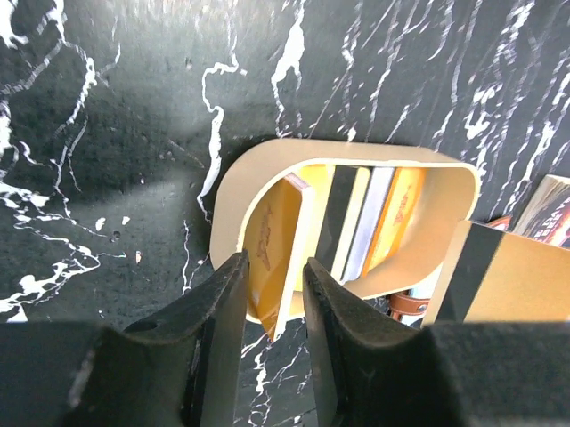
left/right shift for the tan tray at 450,193:
right: 13.1 cm
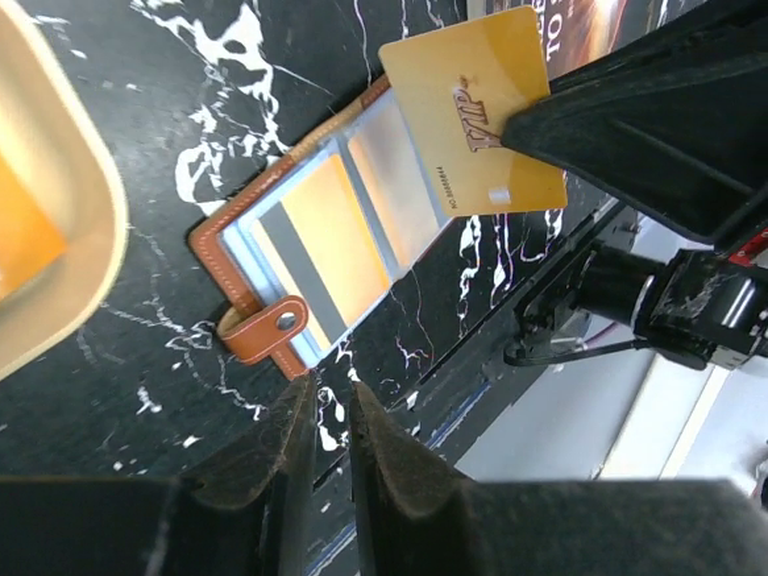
left/right shift for the gold-orange VIP credit card:
right: 4.6 cm
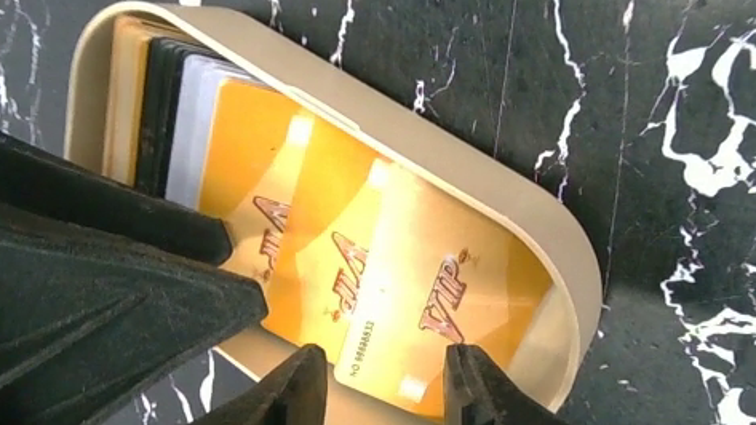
left/right shift for the gold credit card at 451,278:
right: 1.9 cm
